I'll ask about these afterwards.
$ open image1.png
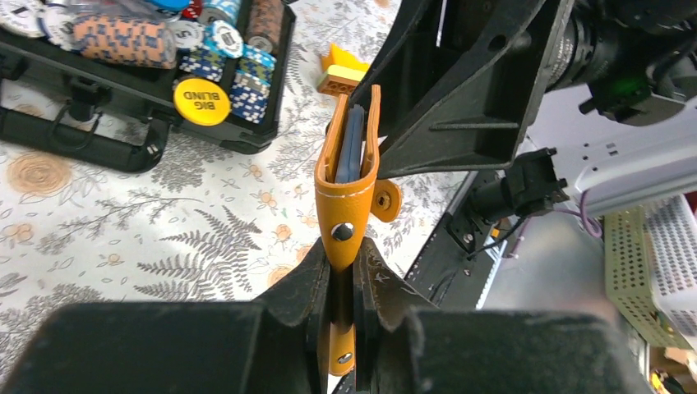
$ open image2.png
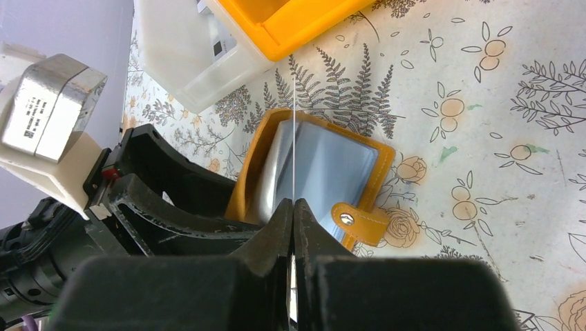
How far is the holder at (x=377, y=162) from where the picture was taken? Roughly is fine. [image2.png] 197 mm.
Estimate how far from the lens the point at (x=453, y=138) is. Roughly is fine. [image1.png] 181 mm.
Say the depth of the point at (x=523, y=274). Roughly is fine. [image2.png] 154 mm.
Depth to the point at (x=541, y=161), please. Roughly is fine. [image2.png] 149 mm.
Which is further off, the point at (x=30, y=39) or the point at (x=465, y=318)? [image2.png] The point at (x=30, y=39).
